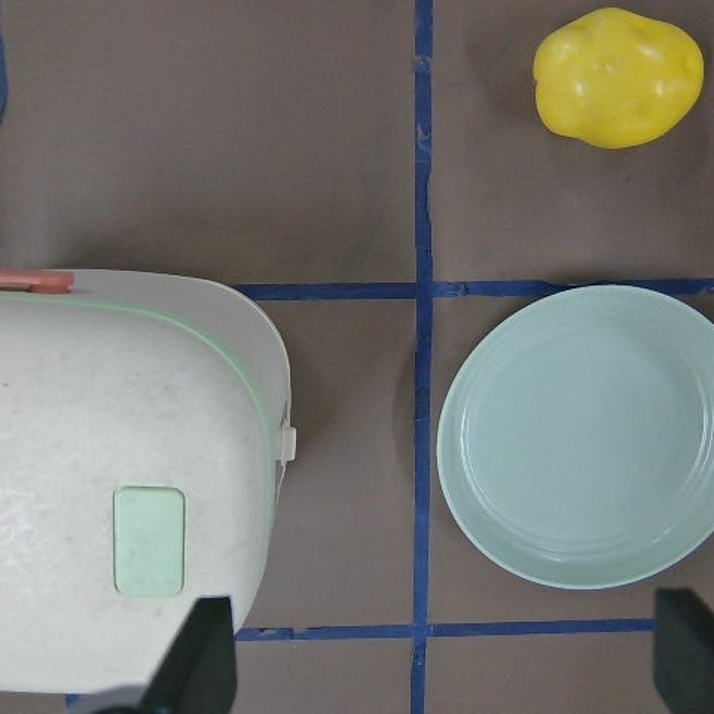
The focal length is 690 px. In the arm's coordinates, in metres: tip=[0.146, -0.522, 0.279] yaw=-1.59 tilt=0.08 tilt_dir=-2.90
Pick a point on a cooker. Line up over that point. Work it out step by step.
Cooker: at (75, 476)
Where the gripper would land: (399, 373)
Error right in the image ≈ -0.125 m
Error up in the image ≈ 0.001 m
Image right, in the arm's axes = (cos(yaw), sin(yaw)) = (cos(-1.59), sin(-1.59)) = (-0.019, -1.000)
Image up, in the arm's axes = (-sin(yaw), cos(yaw)) = (1.000, -0.019)
Move = error right × image right + error up × image up = -0.125 × (-0.019, -1.000) + 0.001 × (1.000, -0.019) = (0.003, 0.125) m
New position = tip + move = (0.146, -0.522) + (0.003, 0.125) = (0.149, -0.397) m
Length of the move = √(0.003² + 0.125²) = 0.125 m
Lined up before the move (within 0.02 m)? 0.125 ≥ 0.02, so no
